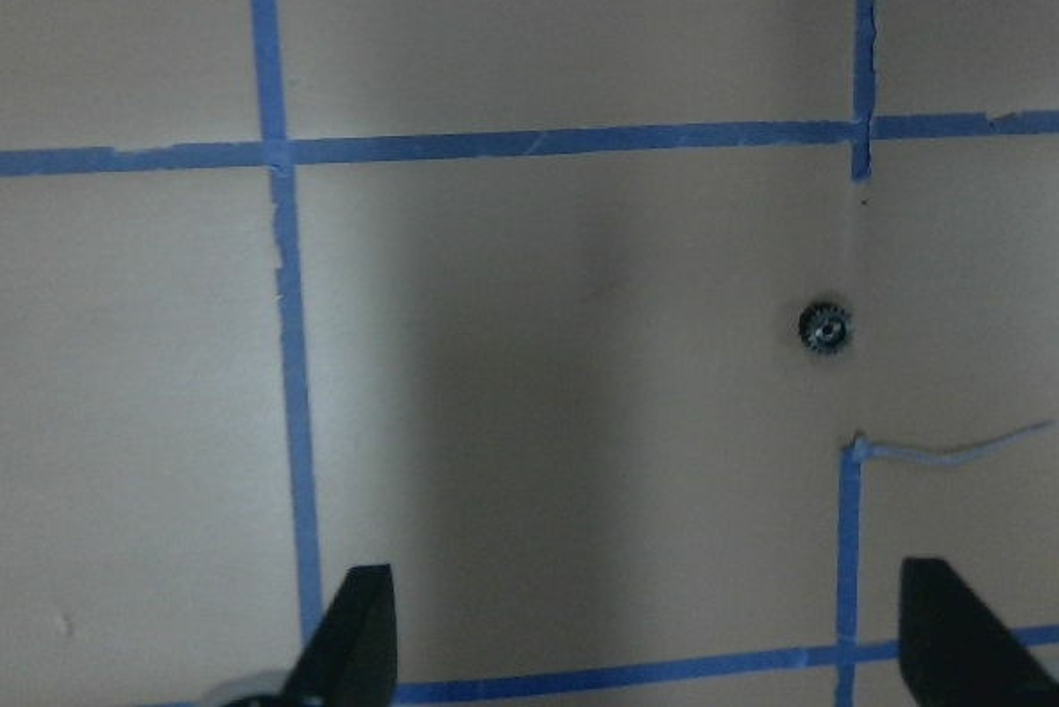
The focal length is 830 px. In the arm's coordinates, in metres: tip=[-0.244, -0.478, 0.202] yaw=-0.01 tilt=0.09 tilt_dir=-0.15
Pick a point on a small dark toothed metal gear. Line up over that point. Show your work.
Small dark toothed metal gear: at (825, 323)
Spot straight below the gripper: (567, 355)
Gap right in the image ≈ 0.112 m
Gap up in the image ≈ 0.011 m
Image right, in the arm's axes = (cos(yaw), sin(yaw)) = (cos(-0.01), sin(-0.01)) = (1.000, -0.010)
Image up, in the arm's axes = (-sin(yaw), cos(yaw)) = (0.010, 1.000)
Move = gap right × image right + gap up × image up = 0.112 × (1.000, -0.010) + 0.011 × (0.010, 1.000) = (0.112, 0.010) m
Target = tip + move = (-0.244, -0.478) + (0.112, 0.010) = (-0.132, -0.468) m
Distance to move = √(0.112² + 0.010²) = 0.112 m
Lined up before the move (within 0.02 m)? 0.112 ≥ 0.02, so no
